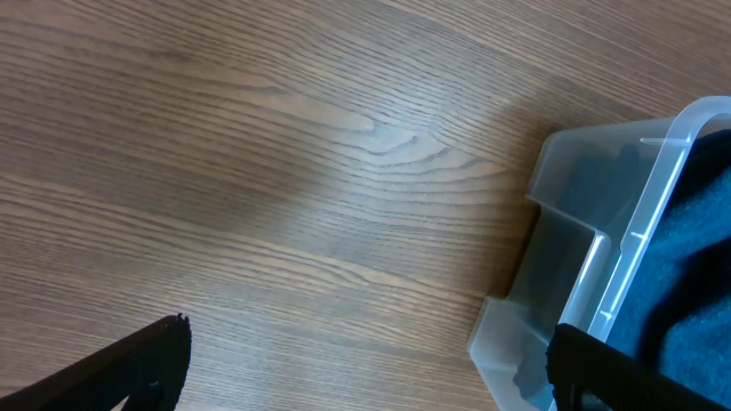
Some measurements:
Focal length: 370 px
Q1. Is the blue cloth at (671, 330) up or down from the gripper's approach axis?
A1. down

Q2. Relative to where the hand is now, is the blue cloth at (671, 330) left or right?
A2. right

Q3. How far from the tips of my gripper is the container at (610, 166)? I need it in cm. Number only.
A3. 24.0

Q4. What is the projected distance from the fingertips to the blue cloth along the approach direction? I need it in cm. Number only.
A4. 10.9

